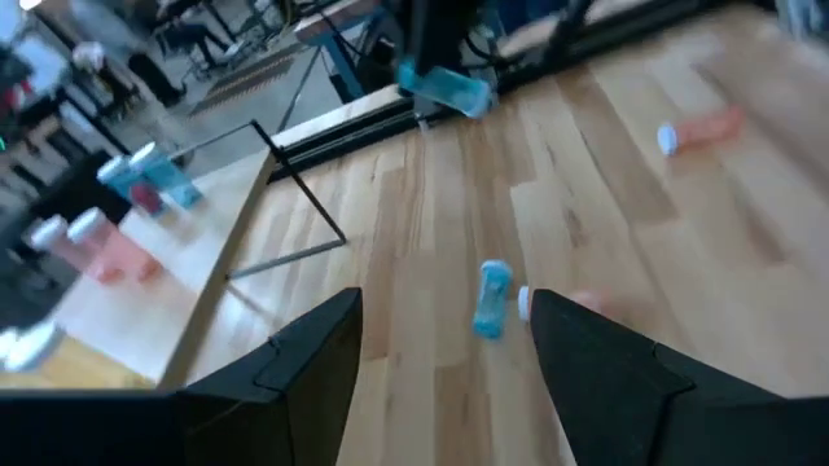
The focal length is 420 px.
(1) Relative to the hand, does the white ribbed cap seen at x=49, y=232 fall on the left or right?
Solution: Left.
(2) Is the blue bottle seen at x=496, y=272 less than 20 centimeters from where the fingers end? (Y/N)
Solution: N.
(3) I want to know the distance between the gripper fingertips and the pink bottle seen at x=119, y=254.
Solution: Roughly 33 centimeters.
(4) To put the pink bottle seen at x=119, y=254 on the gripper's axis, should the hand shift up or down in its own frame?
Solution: Down.
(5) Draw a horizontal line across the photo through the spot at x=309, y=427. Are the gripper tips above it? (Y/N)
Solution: Y.
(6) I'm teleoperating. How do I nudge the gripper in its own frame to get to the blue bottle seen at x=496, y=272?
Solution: 6 centimeters right, 9 centimeters down, 23 centimeters forward.
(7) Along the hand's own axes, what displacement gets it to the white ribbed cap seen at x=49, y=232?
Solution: 31 centimeters left, 6 centimeters down, 22 centimeters forward.
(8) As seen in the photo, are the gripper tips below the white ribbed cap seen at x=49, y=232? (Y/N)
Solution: Y.
